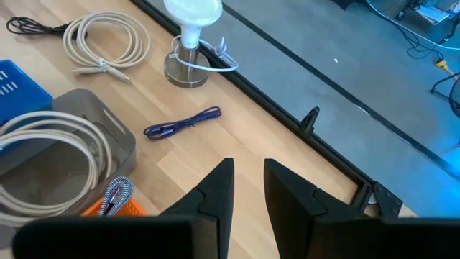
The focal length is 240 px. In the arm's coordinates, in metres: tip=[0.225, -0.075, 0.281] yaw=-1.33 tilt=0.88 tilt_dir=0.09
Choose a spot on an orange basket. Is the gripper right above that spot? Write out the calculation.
Orange basket: at (131, 209)
Going straight down, the gripper lands at: (201, 231)
Gap right in the picture ≈ -0.102 m
Gap up in the picture ≈ 0.022 m
Picture right, in the arm's axes = (cos(yaw), sin(yaw)) = (cos(-1.33), sin(-1.33)) = (0.238, -0.971)
Picture up, in the arm's axes = (-sin(yaw), cos(yaw)) = (0.971, 0.238)
Move = gap right · picture right + gap up · picture up = -0.102 · (0.238, -0.971) + 0.022 · (0.971, 0.238) = (-0.003, 0.104) m
New position = tip + move = (0.225, -0.075) + (-0.003, 0.104) = (0.222, 0.029) m
Distance to move = √((-0.003)² + 0.104²) = 0.104 m
Lined up (within 0.02 m)? 0.104 ≥ 0.02, so no
